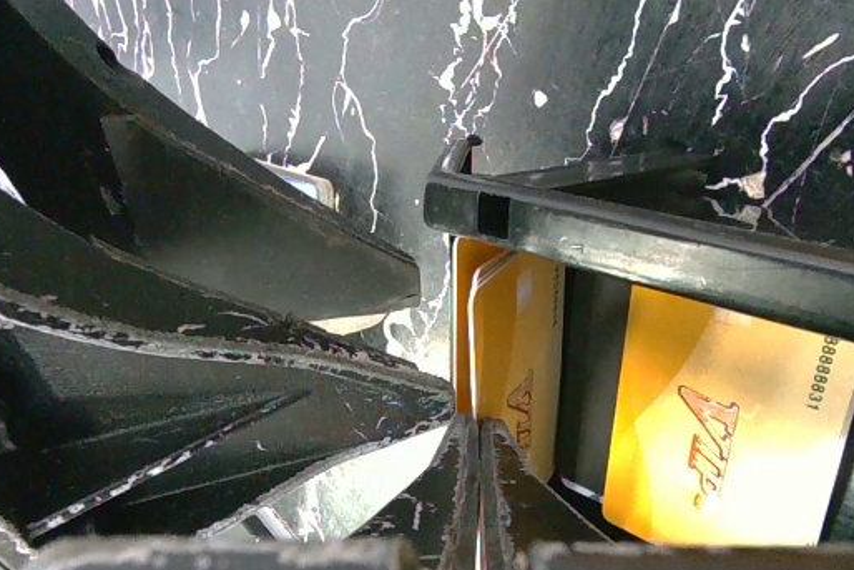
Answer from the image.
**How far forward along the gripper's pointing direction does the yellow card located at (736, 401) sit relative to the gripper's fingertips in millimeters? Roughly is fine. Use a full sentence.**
Counting only the direction the gripper points, the yellow card located at (736, 401) is ahead of the jaw tips by 8 millimetres.

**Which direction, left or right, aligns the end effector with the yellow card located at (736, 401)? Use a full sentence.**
For alignment with the yellow card located at (736, 401), the direction of travel is right.

